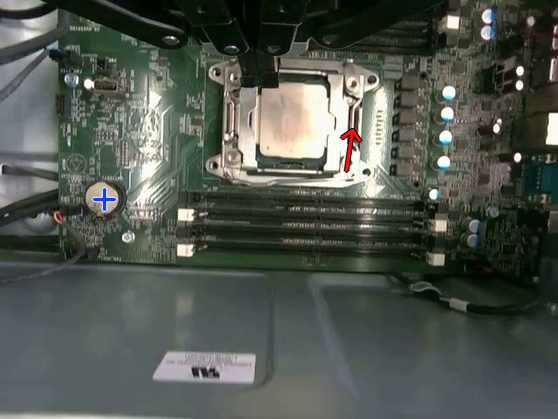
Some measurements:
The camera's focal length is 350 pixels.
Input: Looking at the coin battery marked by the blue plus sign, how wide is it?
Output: approximately 24 mm
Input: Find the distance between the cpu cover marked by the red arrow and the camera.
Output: approximately 207 mm
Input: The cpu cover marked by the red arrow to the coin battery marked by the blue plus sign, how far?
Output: approximately 155 mm
